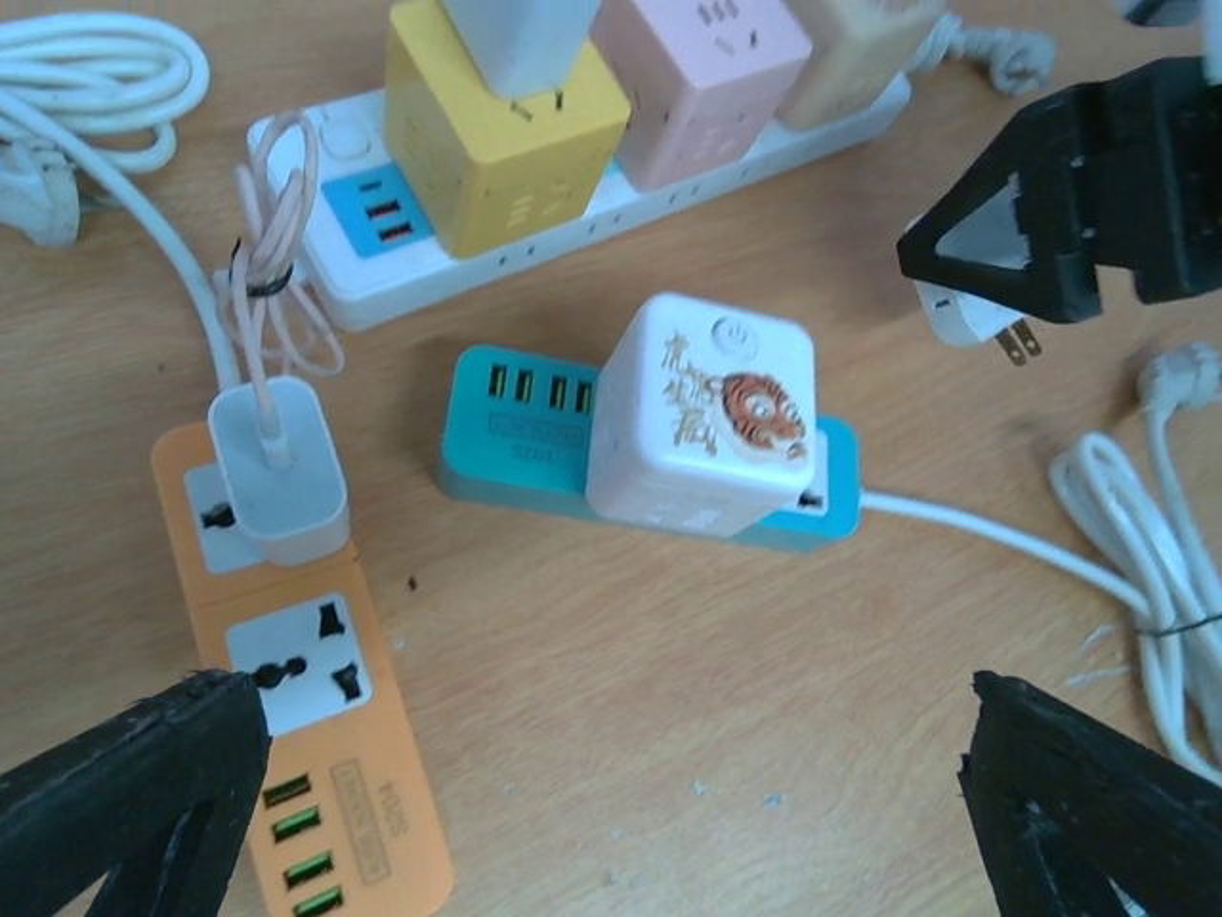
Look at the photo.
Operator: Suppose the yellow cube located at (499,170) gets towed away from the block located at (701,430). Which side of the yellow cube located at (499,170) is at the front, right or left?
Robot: left
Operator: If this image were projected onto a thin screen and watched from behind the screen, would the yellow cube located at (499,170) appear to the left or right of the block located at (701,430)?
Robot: right
